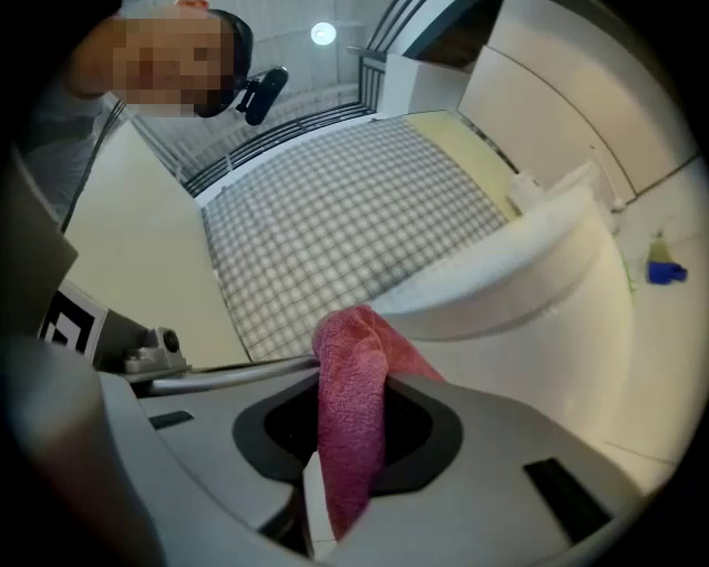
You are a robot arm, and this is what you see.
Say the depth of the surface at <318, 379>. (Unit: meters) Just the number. 0.088
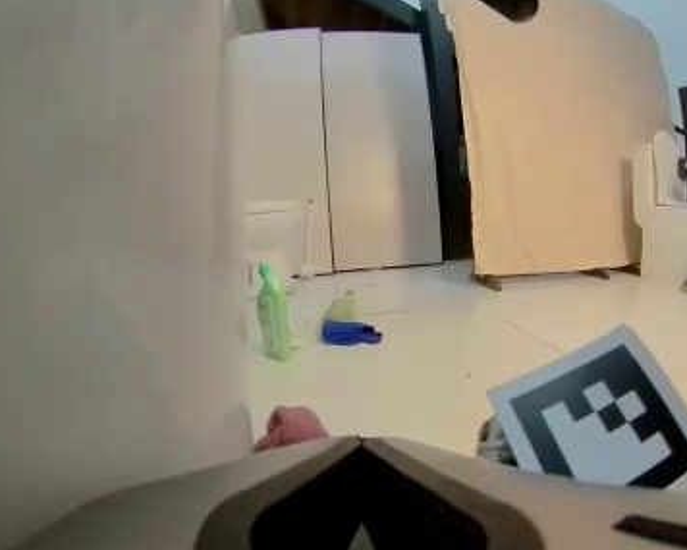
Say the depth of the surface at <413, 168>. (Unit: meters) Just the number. 1.824
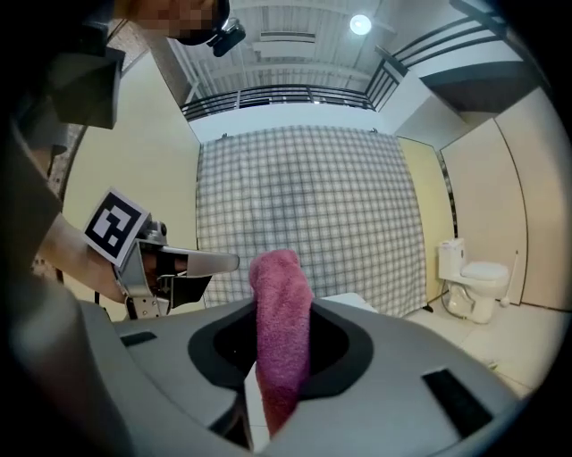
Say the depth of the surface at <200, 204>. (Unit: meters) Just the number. 0.690
